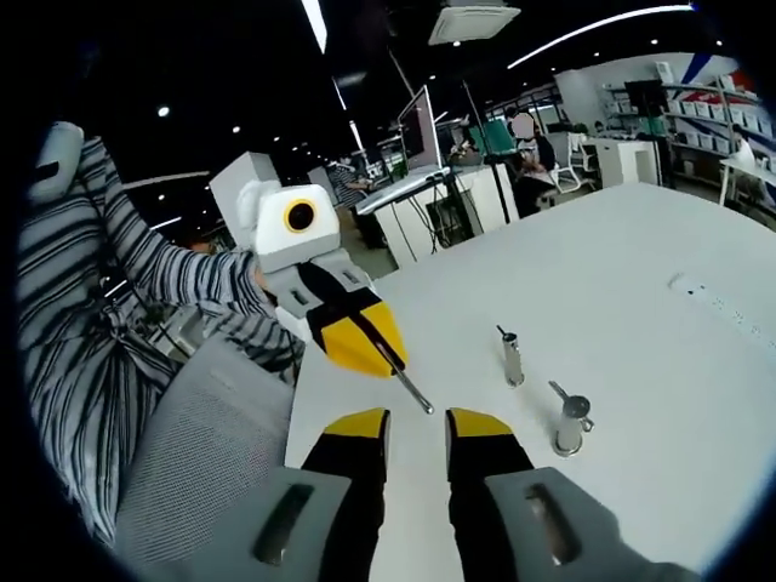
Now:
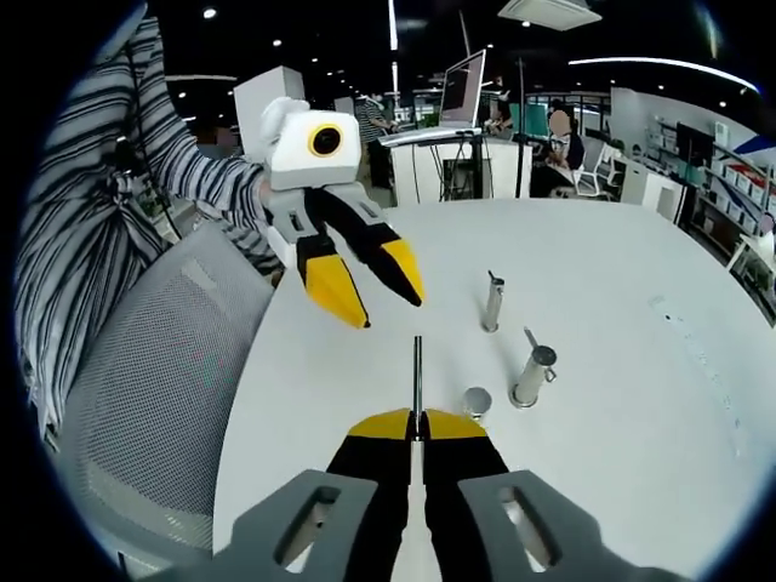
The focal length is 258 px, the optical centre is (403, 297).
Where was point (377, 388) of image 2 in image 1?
[417, 473]
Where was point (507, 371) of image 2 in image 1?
[544, 421]
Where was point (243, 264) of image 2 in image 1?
[256, 371]
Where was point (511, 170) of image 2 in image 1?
[492, 194]
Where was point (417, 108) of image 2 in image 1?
[387, 159]
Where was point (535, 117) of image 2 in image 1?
[497, 132]
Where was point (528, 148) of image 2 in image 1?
[500, 166]
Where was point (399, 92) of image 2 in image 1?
[365, 149]
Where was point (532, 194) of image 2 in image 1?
[521, 212]
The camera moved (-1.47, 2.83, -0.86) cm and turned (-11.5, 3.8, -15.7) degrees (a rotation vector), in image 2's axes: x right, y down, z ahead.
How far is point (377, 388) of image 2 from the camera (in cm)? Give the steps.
Same point in image 1: (417, 473)
Lens distortion: too large to triangulate
Depth ≈ 22.6 cm
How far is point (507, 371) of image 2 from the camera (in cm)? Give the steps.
Same point in image 1: (544, 421)
Lens distortion: too large to triangulate
Depth ≈ 22.4 cm
